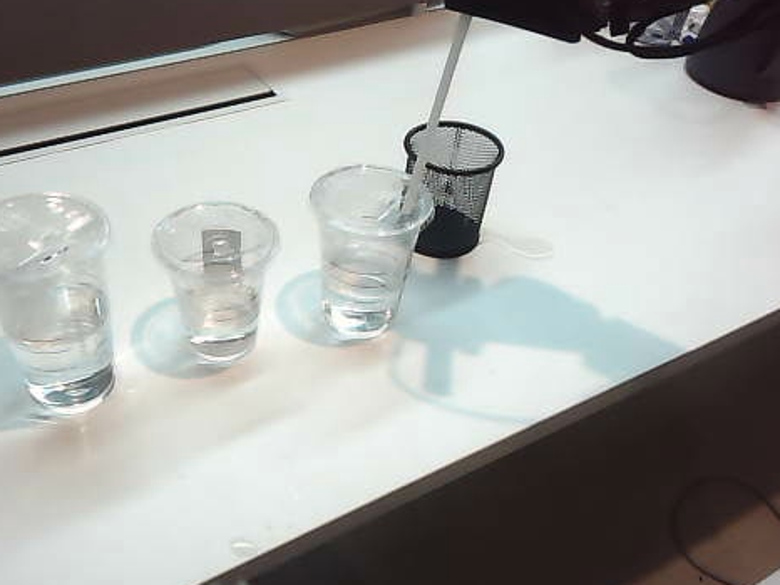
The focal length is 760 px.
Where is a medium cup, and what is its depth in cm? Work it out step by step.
Pixel: (215, 248)
Opposite edges: (201, 203), (253, 340)
Size in the image = √((253 − 201)² + (340 − 203)²) = 147 px
Physical size ≈ 12.0 cm
Distance = focal length × physical size / size in the image = 760 × 12.0 / 147 = 62.0 cm
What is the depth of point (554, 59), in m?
1.080
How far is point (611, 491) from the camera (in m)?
1.338
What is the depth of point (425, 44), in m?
1.104
